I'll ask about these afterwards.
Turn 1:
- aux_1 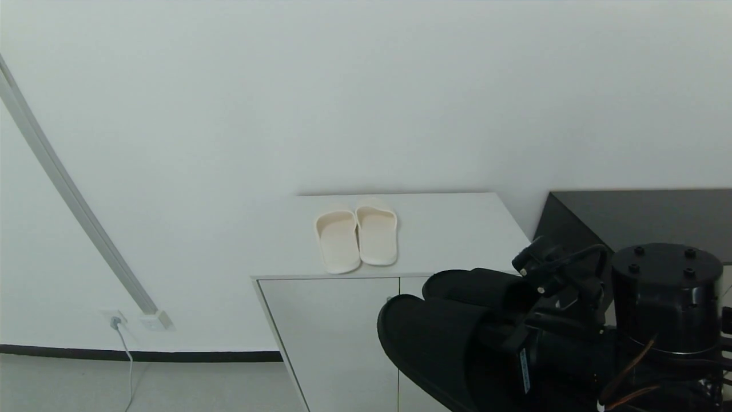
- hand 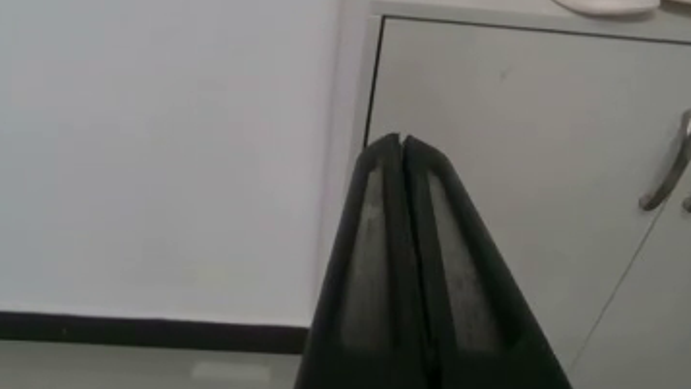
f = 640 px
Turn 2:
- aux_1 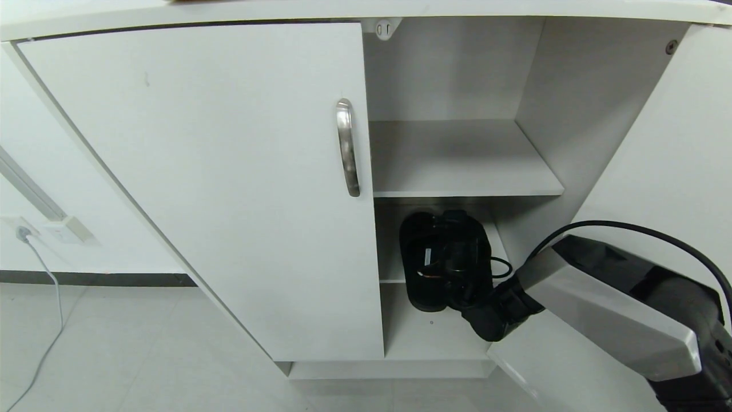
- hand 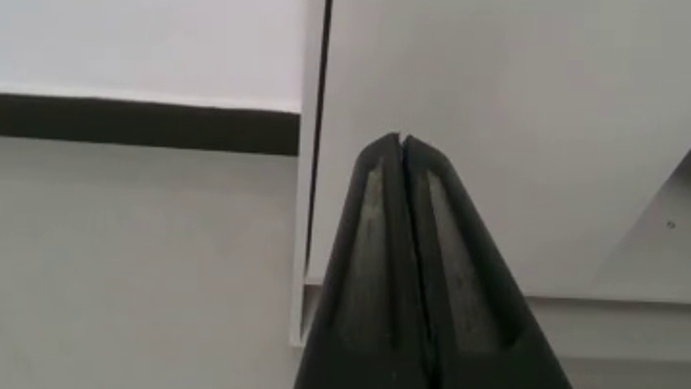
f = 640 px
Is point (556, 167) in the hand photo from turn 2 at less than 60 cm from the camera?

Yes.

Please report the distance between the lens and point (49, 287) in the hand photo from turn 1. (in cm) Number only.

100.5

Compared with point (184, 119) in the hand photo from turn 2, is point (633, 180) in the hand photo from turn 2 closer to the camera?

Yes.

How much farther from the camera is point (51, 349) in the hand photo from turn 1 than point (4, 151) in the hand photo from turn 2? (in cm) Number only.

29.5

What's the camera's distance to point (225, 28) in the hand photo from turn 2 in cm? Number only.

68.3

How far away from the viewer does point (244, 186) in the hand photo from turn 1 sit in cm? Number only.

88.9

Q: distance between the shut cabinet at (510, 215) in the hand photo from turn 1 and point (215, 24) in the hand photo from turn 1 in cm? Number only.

41.8

